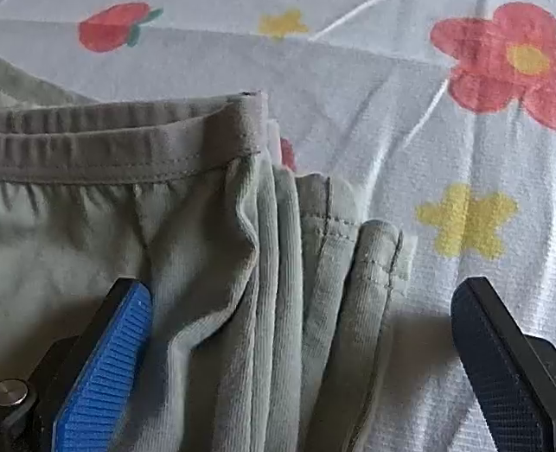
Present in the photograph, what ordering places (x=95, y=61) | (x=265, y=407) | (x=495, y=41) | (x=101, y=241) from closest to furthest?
(x=265, y=407), (x=101, y=241), (x=495, y=41), (x=95, y=61)

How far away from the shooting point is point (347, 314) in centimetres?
12.1

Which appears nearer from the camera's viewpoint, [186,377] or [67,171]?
[186,377]

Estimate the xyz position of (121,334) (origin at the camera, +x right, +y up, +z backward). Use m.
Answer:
(-0.030, -0.021, -0.098)

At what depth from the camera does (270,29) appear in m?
0.19

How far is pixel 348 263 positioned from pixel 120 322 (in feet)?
0.18

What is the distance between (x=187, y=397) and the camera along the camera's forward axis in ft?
0.35

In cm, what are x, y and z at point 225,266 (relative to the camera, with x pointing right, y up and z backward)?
(-1.2, -0.9, -11.8)

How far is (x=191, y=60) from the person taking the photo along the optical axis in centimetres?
18.7

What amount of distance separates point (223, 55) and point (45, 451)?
0.15 meters

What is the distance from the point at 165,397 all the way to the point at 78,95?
0.406 ft

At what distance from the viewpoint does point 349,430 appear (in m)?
0.11

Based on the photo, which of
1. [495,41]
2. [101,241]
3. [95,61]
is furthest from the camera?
[95,61]

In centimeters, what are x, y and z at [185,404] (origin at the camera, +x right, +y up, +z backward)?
(-1.9, -3.8, -10.6)

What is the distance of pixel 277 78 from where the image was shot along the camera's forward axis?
6.91 inches

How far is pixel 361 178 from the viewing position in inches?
5.85

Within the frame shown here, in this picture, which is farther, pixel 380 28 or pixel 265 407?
pixel 380 28

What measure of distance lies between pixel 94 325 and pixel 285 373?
41 mm

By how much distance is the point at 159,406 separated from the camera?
103mm

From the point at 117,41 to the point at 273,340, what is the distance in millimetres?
146

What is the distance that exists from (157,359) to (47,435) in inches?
1.61

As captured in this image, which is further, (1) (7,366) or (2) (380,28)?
(2) (380,28)

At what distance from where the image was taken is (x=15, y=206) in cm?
13.6
